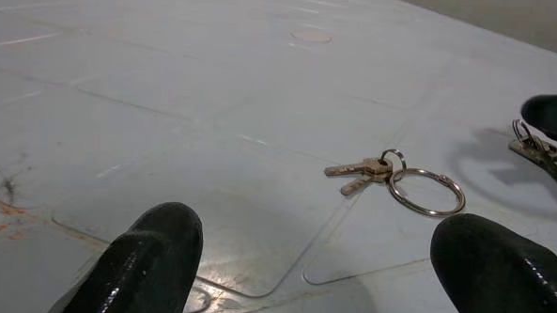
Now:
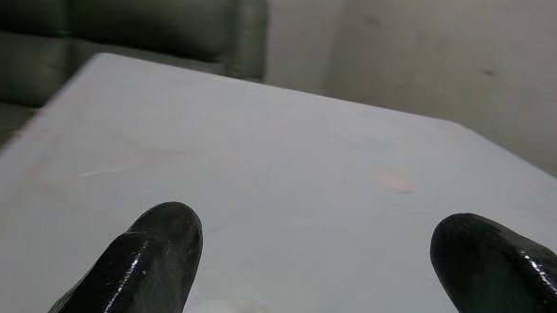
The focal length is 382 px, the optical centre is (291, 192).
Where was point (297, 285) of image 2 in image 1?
[200, 96]
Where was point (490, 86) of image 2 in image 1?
out of view
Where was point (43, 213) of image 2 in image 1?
out of view
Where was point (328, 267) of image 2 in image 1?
[232, 86]
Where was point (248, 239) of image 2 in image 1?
[156, 73]
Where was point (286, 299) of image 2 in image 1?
[188, 104]
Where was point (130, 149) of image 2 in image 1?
[37, 26]
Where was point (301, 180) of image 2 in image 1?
[216, 39]
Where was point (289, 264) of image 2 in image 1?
[195, 85]
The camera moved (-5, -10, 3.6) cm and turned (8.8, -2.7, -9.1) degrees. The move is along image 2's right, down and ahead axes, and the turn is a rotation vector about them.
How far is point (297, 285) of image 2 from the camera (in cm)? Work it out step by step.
Same point in image 1: (200, 96)
Lens distortion: small
With the camera's turn undone = (200, 96) rotated by (-8.8, 2.7, 9.1) degrees = (232, 146)
Disparity in y = 146 - 285 = -139 px
Pixels from centre = 146 - 192 = -46 px
Depth = (focal length × move down - pixels from centre × move ahead) / disparity = (382 × (-10) - (-46) × 3.6) / (-139) = (-3820 - (-165.6)) / (-139) = -3654.4 / (-139) = 26.3 cm
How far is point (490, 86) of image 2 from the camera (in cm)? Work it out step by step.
Same point in image 1: out of view, so can't triangulate
Depth by eye ≈ 93.6 cm
